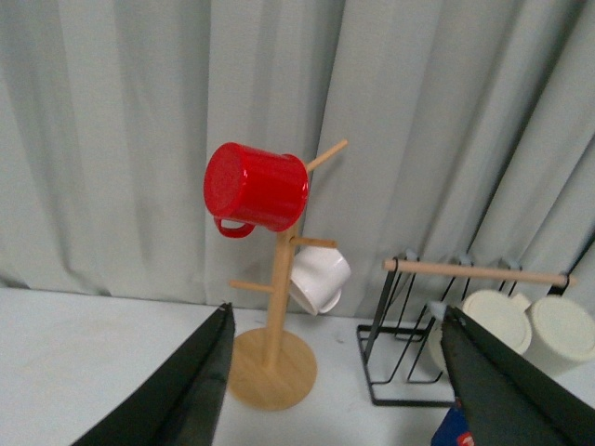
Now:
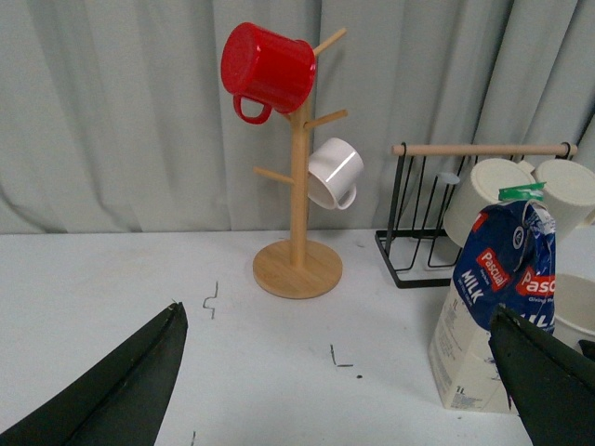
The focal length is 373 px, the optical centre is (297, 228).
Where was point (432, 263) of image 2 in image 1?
[413, 378]
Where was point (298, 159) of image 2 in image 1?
[281, 271]
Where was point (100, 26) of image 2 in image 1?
[83, 104]
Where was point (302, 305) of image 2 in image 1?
[267, 418]
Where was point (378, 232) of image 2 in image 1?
[361, 327]
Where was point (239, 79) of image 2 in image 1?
[222, 202]
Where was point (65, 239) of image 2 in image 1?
[25, 298]
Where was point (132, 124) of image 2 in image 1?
[108, 201]
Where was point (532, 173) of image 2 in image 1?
[527, 311]
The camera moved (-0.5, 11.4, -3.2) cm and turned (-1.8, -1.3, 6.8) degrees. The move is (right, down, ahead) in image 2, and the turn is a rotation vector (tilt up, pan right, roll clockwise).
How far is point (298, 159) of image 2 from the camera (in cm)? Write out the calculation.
Match in image 1: (281, 271)
Lens distortion: small
Without the rotation = (281, 271) rotated by (1.8, 1.3, -6.8) degrees = (294, 260)
Disparity in y = 260 - 159 = 101 px
Pixels from centre = 260 - 228 = 32 px
Depth = (focal length * move down - pixels from centre * move ahead) / disparity = (373 * 11.4 - 32 * (-3.2)) / 101 = (4252.2 - (-102.4)) / 101 = 4354.6 / 101 = 43.1 cm
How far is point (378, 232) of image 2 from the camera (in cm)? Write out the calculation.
Match in image 1: (361, 327)
Lens distortion: small
Without the rotation = (361, 327) rotated by (1.8, 1.3, -6.8) degrees = (380, 306)
Disparity in y = 306 - 232 = 74 px
Pixels from centre = 306 - 228 = 78 px
Depth = (focal length * move down - pixels from centre * move ahead) / disparity = (373 * 11.4 - 78 * (-3.2)) / 74 = (4252.2 - (-249.6)) / 74 = 4501.8 / 74 = 60.8 cm
